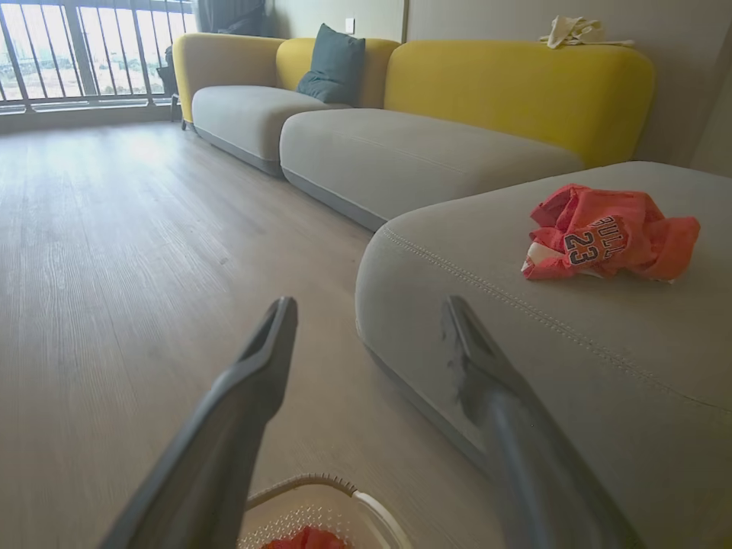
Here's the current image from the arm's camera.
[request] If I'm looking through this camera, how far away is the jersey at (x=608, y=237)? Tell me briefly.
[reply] The estimated depth of the jersey at (x=608, y=237) from the camera is 15.9 inches.
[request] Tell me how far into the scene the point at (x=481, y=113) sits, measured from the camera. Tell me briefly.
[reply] The estimated depth of the point at (x=481, y=113) from the camera is 56.3 inches.
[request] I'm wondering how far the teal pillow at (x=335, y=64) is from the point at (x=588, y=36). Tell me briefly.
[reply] From the point at (x=588, y=36) to the teal pillow at (x=335, y=64) it is 43.6 inches.
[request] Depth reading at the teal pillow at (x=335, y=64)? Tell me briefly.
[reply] The estimated depth of the teal pillow at (x=335, y=64) from the camera is 70.9 inches.
